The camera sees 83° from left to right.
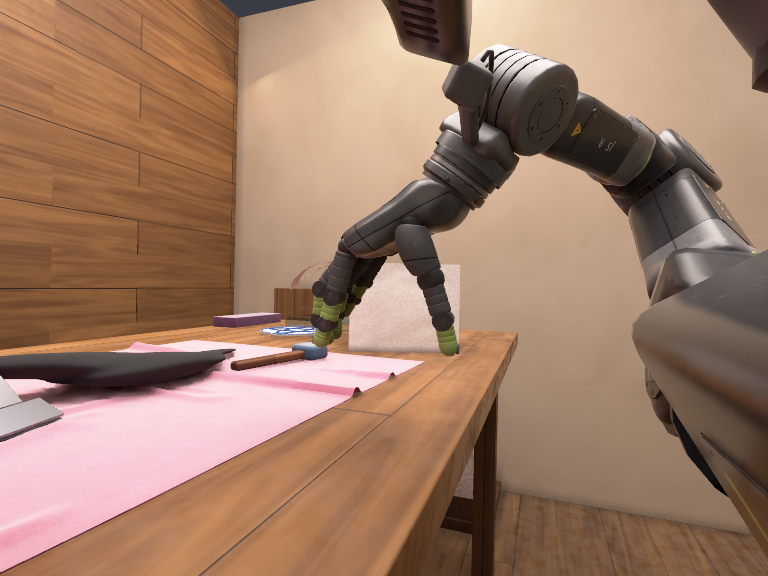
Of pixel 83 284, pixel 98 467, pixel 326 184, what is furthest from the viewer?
pixel 326 184

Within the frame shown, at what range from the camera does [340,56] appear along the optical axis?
83.84 inches

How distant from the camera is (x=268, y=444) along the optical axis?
14.31 inches

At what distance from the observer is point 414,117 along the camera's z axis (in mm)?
2000

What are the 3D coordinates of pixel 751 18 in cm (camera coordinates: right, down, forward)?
(8.7, -6.4, 10.3)

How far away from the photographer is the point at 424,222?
1.138ft

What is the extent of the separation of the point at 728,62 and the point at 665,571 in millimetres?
1772

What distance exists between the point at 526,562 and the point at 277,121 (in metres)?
2.19

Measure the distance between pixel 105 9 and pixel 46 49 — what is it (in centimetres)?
32.6

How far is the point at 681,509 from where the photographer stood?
164.0cm

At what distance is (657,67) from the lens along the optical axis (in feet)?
5.47

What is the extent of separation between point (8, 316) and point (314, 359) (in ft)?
3.98

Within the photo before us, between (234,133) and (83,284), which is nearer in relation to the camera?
(83,284)

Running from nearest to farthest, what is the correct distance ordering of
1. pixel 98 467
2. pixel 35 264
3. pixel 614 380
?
pixel 98 467, pixel 35 264, pixel 614 380

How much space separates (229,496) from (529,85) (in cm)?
33.9

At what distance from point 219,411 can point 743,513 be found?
0.42 m

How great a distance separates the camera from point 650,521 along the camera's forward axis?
164.4 centimetres

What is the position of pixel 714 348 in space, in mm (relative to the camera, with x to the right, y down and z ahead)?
(91, 17, 120)

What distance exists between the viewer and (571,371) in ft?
5.81

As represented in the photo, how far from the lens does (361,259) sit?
0.41m

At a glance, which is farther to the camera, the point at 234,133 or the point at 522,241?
the point at 234,133

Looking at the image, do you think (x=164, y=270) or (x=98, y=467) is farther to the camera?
(x=164, y=270)

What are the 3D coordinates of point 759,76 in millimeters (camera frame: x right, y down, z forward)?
(92, -52, 106)
